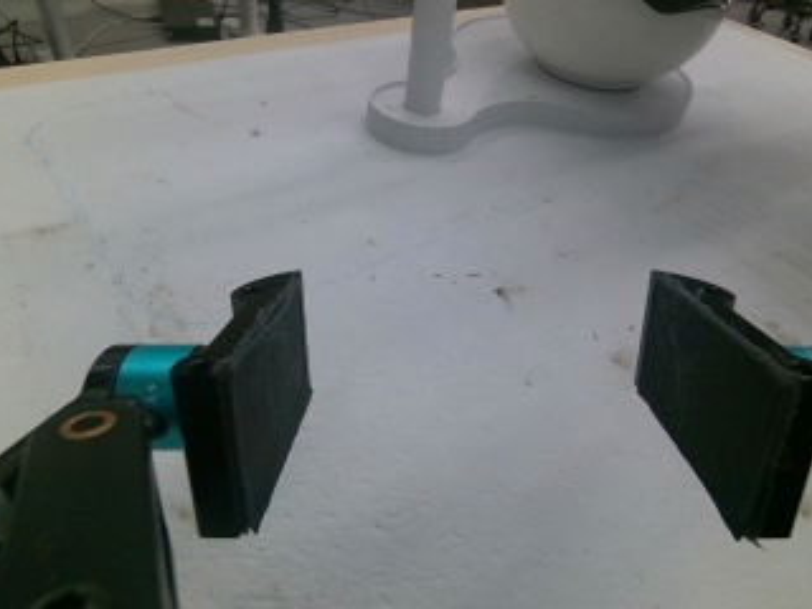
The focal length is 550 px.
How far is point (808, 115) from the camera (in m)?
0.41
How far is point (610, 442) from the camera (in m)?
0.17
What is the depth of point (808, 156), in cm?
36.8
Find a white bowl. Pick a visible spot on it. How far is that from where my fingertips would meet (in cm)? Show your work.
Where the fingertips would meet: pixel (476, 335), depth ≈ 11.2 cm
White bowl: pixel (607, 44), depth ≈ 30.6 cm
Ahead = object depth − fingertip depth = 30.6 − 11.2 = 19.4 cm
Right of the fingertips ≈ 9.2 cm
Down from the fingertips ≈ -15.2 cm
Straight-line distance = √(ahead² + right² + down²) = √(19.4² + 9.2² + (-15.2)²) = 26.3 cm
